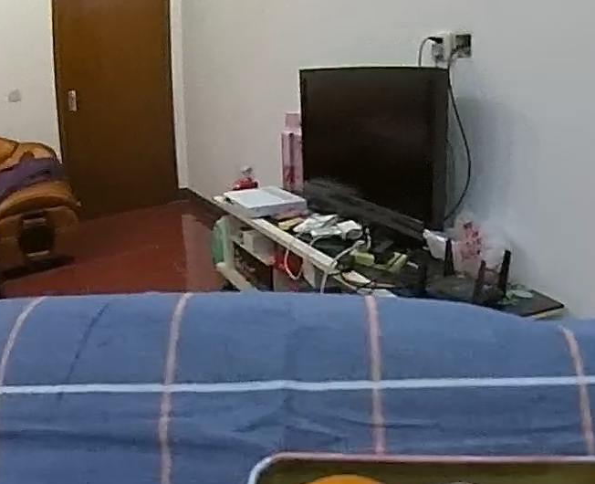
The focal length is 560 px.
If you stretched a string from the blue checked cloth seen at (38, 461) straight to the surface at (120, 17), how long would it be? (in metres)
They're about 4.27 metres apart.
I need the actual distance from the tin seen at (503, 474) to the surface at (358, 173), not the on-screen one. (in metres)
Estimated: 1.64 metres.
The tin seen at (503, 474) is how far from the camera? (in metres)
I'd say 0.17 metres.
